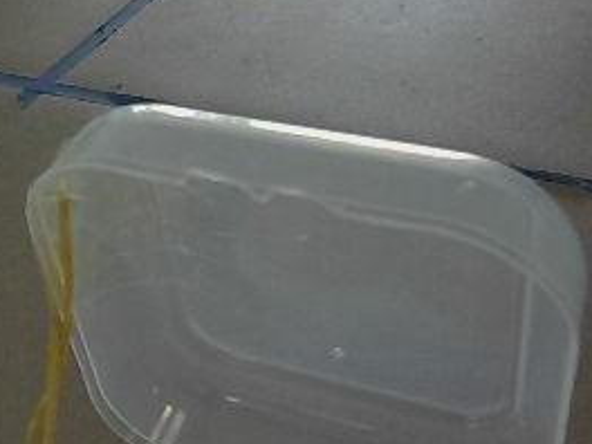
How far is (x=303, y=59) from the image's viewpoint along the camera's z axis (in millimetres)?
506

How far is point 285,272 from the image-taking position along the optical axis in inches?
9.06

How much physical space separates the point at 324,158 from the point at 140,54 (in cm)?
34.2

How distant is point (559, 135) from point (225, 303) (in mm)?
244

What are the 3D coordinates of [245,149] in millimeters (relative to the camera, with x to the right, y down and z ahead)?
(-9, -13, 193)

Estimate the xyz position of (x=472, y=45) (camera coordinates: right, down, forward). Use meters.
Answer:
(0.085, -0.086, 0.514)

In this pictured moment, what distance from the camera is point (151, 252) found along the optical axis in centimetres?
22.5

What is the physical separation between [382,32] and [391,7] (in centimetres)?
2.9

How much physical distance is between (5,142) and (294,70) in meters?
0.141

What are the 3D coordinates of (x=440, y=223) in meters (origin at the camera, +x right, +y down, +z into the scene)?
(0.025, 0.000, 0.191)

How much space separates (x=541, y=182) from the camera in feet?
1.369

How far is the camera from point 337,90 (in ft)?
1.573

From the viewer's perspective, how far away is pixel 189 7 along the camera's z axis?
0.559 metres

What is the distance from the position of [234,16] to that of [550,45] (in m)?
0.159

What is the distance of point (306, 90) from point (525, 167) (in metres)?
0.107

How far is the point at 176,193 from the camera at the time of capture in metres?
0.208

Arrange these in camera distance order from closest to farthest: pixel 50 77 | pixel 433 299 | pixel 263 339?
pixel 433 299 < pixel 263 339 < pixel 50 77

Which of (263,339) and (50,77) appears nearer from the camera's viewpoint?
(263,339)

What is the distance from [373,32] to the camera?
1.735ft

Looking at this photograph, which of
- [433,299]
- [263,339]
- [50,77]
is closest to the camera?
[433,299]

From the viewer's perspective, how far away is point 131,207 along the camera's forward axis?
0.210 m
